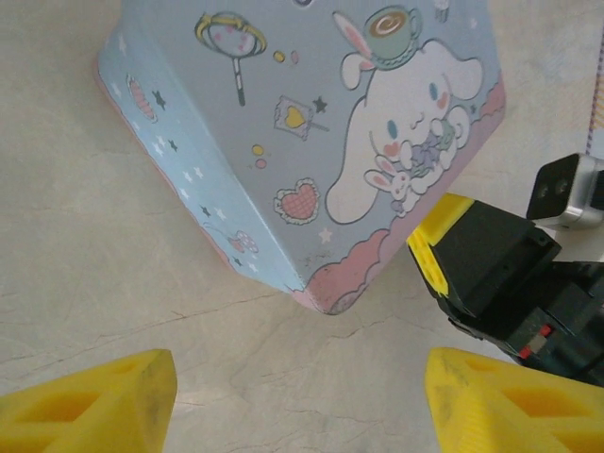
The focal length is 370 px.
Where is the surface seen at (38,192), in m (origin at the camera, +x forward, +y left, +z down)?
(0.143, 0.101, -0.014)

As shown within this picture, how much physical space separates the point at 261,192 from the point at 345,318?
0.536 feet

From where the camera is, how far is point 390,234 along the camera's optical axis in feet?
0.518

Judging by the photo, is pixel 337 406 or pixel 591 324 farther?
pixel 337 406

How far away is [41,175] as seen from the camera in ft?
0.470

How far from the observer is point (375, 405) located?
285 mm

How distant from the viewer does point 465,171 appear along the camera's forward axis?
0.335 metres

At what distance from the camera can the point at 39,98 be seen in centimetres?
14.1

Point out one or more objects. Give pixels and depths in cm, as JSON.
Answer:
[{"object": "pale blue cartoon tin", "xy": [283, 141], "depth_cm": 12.0}]

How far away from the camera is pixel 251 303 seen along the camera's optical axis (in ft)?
0.681

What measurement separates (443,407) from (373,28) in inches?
5.09

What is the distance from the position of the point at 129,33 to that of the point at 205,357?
0.501 feet

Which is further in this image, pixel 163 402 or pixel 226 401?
pixel 226 401

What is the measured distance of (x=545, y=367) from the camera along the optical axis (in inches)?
7.46

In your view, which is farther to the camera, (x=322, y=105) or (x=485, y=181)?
(x=485, y=181)

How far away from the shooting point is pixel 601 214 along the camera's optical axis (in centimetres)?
20.6

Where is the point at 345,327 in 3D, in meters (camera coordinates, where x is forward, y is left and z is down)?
(0.256, -0.034, 0.069)

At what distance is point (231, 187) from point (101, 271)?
8.2 cm
